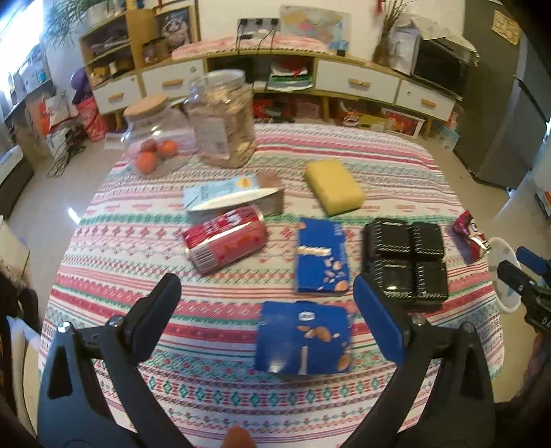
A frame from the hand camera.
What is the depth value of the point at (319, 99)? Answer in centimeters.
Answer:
About 101 centimeters.
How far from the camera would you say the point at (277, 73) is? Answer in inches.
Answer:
Somewhere near 35 inches.
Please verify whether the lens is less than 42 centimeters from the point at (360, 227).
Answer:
yes
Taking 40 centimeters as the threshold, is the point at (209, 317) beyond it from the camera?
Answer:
no
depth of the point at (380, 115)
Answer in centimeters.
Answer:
101 centimeters.
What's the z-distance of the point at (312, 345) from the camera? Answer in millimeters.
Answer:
It's roughly 161 millimeters from the lens.
